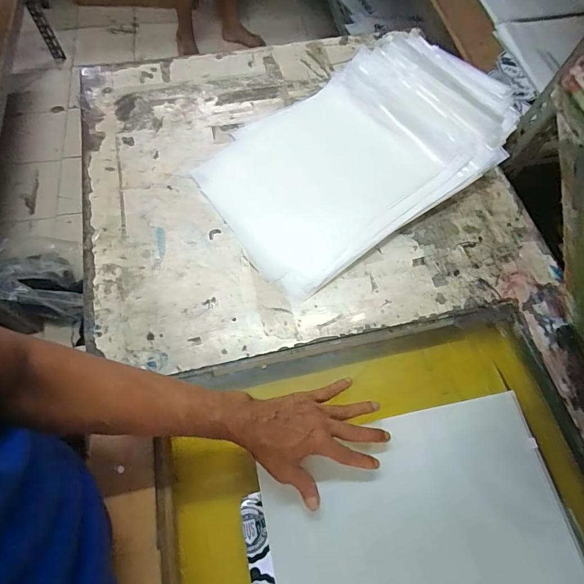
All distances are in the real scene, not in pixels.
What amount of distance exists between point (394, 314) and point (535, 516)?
0.935 feet

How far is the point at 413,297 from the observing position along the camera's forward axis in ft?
1.900

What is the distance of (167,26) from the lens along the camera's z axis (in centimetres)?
213.3

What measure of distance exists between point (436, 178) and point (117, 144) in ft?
1.789

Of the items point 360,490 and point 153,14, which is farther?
point 153,14

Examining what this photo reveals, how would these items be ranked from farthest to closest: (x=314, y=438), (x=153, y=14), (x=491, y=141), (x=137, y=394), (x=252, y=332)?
(x=153, y=14)
(x=491, y=141)
(x=252, y=332)
(x=314, y=438)
(x=137, y=394)

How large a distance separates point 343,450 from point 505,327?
309 mm

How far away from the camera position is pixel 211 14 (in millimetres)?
2055

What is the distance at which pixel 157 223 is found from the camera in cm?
61.6

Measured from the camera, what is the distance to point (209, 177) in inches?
25.79

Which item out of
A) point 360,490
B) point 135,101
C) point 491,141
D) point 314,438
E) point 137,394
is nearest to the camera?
point 137,394

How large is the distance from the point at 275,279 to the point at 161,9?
2156 millimetres

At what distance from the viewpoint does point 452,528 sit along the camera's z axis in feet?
1.471

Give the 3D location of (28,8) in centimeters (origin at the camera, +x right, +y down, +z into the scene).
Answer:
(-109.7, -118.1, 162.9)

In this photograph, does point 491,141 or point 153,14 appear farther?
point 153,14

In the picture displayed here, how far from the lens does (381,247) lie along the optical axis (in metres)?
0.609

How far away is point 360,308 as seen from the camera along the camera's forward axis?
1.880 ft

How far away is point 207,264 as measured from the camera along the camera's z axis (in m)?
0.598

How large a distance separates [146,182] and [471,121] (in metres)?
0.547

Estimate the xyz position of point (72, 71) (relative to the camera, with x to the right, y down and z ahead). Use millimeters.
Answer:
(-978, -983, 1739)

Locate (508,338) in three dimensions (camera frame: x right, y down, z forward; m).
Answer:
(0.316, 0.069, 0.571)

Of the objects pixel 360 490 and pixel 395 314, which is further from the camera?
pixel 395 314

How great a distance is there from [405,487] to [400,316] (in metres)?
0.223
